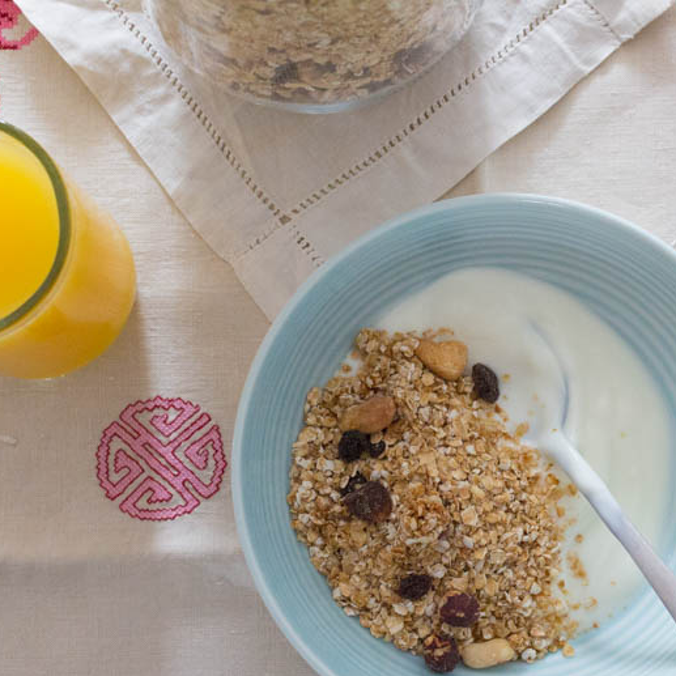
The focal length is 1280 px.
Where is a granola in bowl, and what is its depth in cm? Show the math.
Position in the image: (429, 507)
Endpoints: (356, 338), (510, 659)
Size in pixels = √((510 − 356)² + (659 − 338)²) = 356 px
Physical size ≈ 11.4 cm
Distance from the camera = focal length × physical size / size in pixels = 1280 × 11.4 / 356 = 41.0 cm
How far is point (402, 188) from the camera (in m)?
0.438
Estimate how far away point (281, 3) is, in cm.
34.8
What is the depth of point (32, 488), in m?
0.436
